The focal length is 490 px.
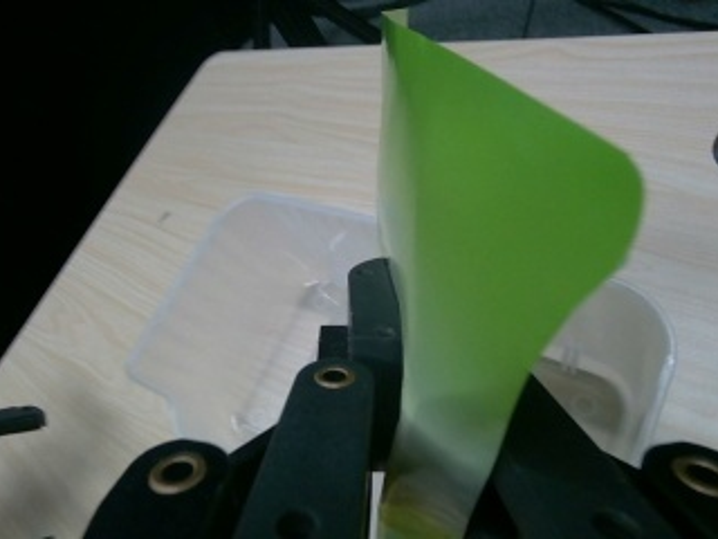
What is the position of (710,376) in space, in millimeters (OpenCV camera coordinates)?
(160, 49, 226)

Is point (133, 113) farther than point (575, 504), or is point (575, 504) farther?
point (133, 113)

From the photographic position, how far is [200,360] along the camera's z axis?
0.297 metres

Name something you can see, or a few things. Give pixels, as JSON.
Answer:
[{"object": "pouch", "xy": [496, 257]}]

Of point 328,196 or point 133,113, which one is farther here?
point 133,113

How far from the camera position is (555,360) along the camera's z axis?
0.836 feet

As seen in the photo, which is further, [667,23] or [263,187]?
[667,23]

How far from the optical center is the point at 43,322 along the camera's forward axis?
0.484m

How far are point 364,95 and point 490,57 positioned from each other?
0.108 metres

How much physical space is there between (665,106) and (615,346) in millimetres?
174

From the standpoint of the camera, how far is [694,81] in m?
0.297

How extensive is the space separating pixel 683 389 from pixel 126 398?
1.219 ft

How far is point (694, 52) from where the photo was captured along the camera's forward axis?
0.306 metres

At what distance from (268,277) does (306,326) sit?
4.3cm

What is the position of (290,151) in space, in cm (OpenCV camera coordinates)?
(-6.1, -10.5, 43.4)

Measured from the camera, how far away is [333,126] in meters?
0.424

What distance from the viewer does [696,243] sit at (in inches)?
10.01

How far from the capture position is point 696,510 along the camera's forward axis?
0.174 feet
